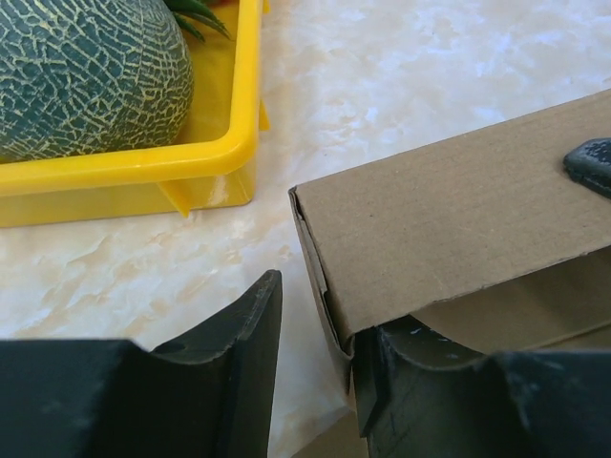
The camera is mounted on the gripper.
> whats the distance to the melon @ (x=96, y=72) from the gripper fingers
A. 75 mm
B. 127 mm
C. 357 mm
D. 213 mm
B
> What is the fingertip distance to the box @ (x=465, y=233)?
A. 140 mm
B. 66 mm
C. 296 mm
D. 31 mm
B
